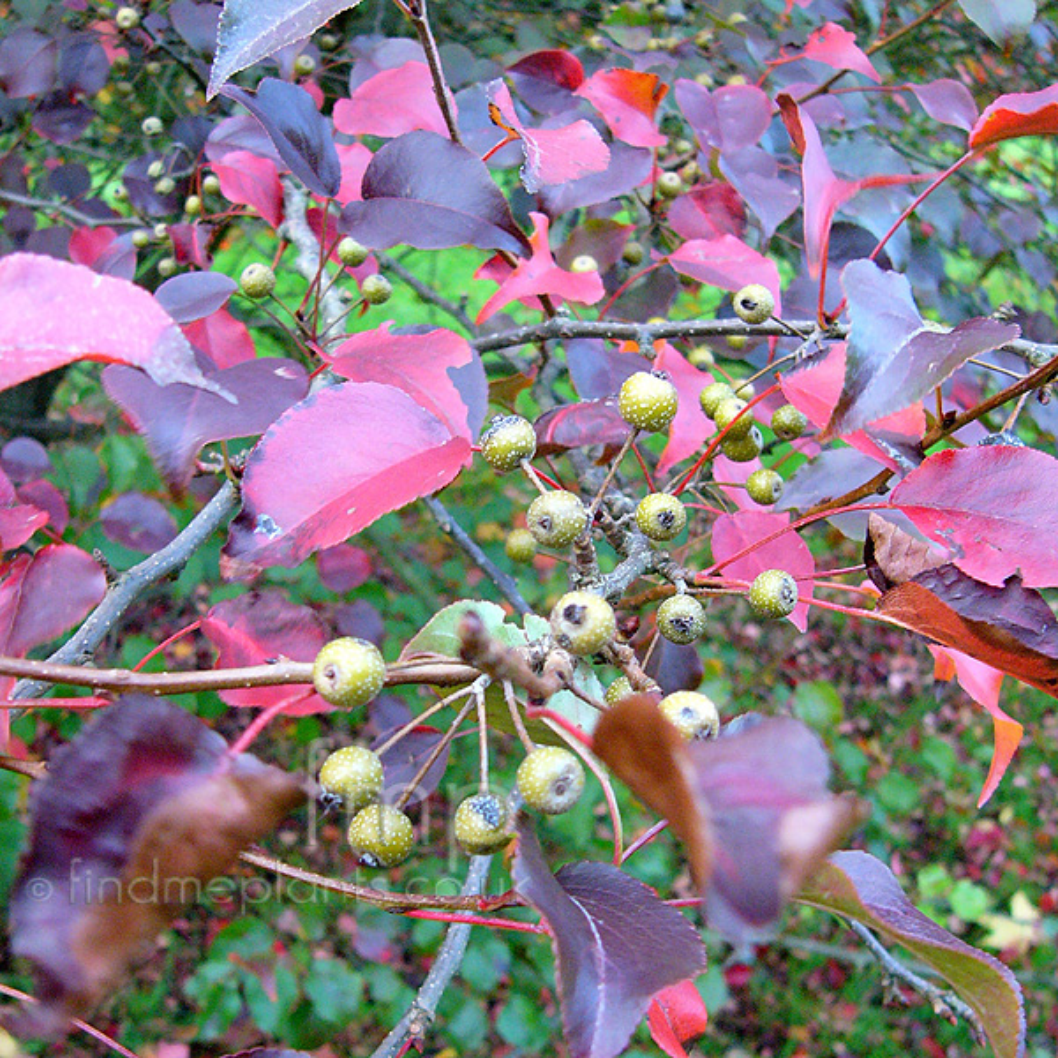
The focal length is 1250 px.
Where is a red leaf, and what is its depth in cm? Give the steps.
Position in the image: (342, 469)
Edges: (224, 551), (438, 418)
Apparent size = sqrt((438 - 224)^2 + (551 - 418)^2) = 252 px
Actual size: about 4.4 cm
Depth = focal length * actual size / apparent size = 1250 * 4.4 / 252 = 21.8 cm
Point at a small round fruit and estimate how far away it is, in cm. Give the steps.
Position in the image: (348, 672)
Edges: (312, 685), (383, 662)
Apparent size = sqrt((383 - 312)^2 + (685 - 662)^2) = 75 px
Actual size: about 1.1 cm
Depth = focal length * actual size / apparent size = 1250 * 1.1 / 75 = 18.3 cm
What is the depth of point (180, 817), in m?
0.159
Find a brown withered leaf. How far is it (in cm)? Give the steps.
Position in the image: (131, 843)
Edges: (25, 1027), (208, 730)
Apparent size = sqrt((208 - 25)^2 + (1027 - 730)^2) = 349 px
Actual size: about 4.5 cm
Depth = focal length * actual size / apparent size = 1250 * 4.5 / 349 = 16.1 cm
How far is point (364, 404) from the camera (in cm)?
22.6
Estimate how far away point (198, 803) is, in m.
0.161
